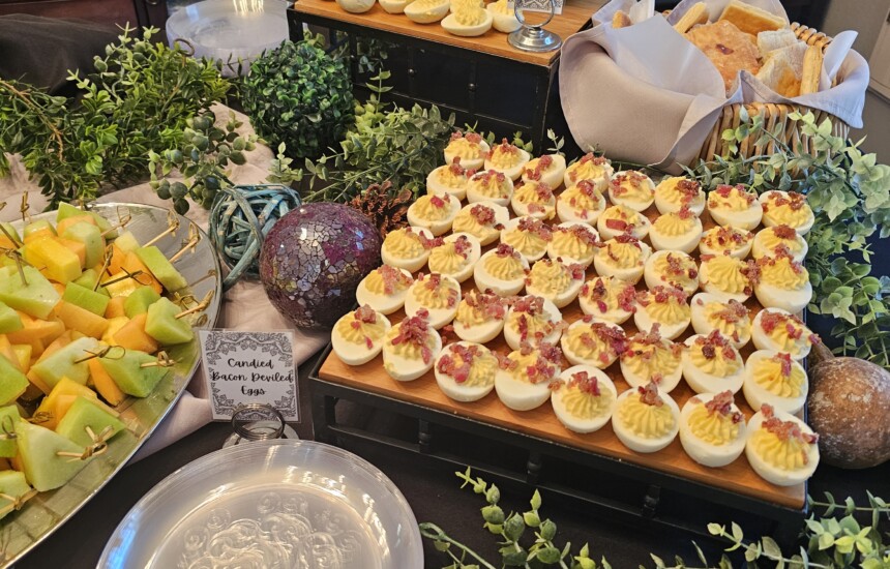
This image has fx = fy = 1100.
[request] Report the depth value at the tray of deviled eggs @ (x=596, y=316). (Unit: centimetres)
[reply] 99.4
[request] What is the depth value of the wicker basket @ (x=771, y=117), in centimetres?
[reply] 118.3
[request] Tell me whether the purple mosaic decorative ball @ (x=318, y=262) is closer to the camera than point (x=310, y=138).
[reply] Yep.
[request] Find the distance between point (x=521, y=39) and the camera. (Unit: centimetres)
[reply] 126.5
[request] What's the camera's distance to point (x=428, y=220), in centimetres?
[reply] 109.5
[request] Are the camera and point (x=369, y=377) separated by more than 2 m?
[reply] Nope.
